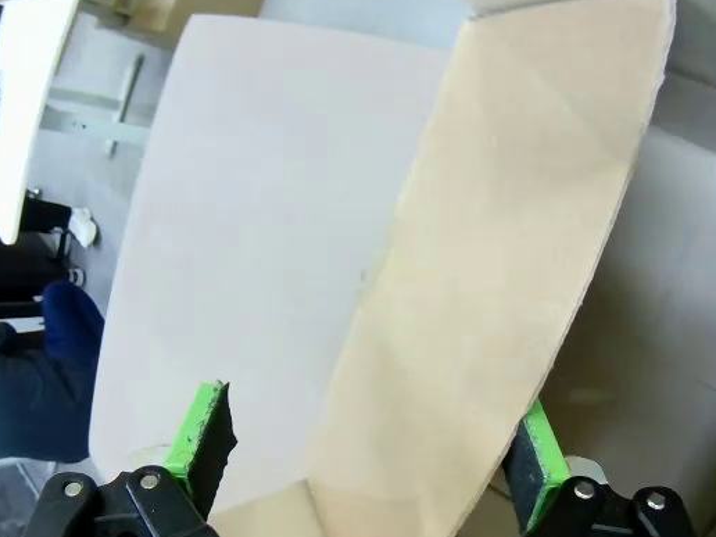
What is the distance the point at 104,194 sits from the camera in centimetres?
221.5

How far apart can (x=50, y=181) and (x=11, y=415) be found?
1768mm

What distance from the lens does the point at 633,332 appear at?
262mm

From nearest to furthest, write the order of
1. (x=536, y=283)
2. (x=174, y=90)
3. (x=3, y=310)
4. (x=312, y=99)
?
(x=536, y=283) → (x=312, y=99) → (x=174, y=90) → (x=3, y=310)

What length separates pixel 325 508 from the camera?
0.722 ft

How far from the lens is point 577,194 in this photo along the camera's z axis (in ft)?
0.399

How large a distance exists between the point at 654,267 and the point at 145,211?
1.589ft

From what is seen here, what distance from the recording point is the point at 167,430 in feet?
1.620

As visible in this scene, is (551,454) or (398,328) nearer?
(551,454)

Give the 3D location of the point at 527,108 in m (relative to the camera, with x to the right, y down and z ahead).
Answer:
(0.055, -0.051, 0.150)

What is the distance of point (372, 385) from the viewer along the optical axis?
21.4 centimetres

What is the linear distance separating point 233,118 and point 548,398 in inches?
13.86

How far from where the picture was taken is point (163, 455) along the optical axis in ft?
0.337

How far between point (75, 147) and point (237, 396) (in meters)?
2.608

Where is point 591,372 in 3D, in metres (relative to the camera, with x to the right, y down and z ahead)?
(0.140, 0.061, 0.275)

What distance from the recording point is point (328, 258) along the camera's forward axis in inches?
14.99

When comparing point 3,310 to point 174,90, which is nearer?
point 174,90

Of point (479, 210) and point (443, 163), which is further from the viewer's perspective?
point (443, 163)

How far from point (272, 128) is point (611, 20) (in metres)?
0.331

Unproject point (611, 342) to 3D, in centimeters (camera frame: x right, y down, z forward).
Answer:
(15.0, 4.2, 26.9)

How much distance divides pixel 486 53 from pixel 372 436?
16.4 cm

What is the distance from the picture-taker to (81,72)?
2469mm

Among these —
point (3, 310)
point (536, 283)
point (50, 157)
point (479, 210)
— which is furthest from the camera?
point (50, 157)
